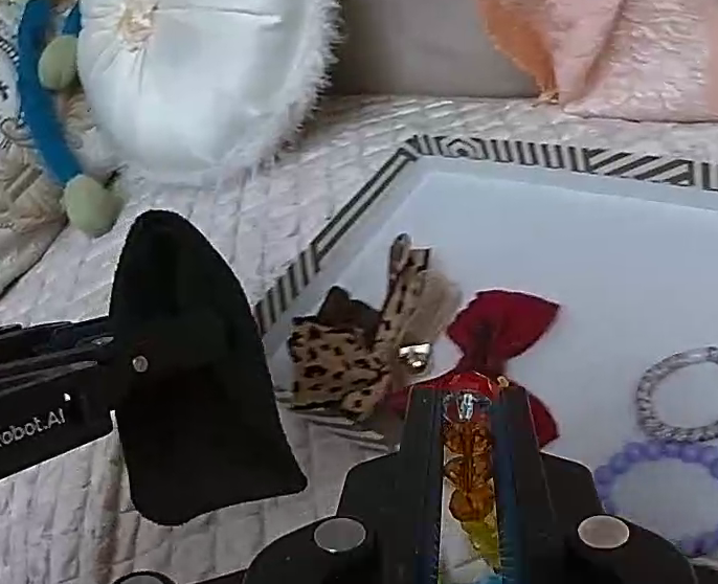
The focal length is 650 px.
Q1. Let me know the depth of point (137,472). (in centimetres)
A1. Point (137,472) is at a depth of 20.7cm.

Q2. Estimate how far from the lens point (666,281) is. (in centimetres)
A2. From where the picture was taken, point (666,281) is about 33.4cm away.

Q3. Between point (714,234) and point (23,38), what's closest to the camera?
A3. Checking point (714,234) against point (23,38), the one with less depth is point (714,234).

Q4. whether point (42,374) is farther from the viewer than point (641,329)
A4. No

